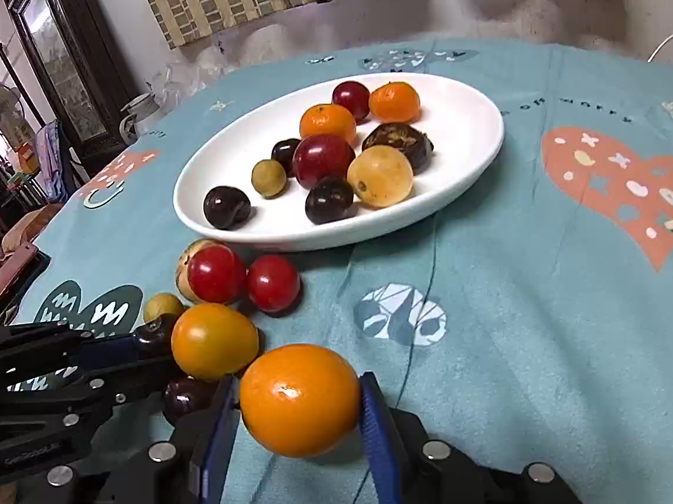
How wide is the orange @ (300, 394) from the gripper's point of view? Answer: About 1.4 inches
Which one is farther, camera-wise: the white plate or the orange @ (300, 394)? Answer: The white plate
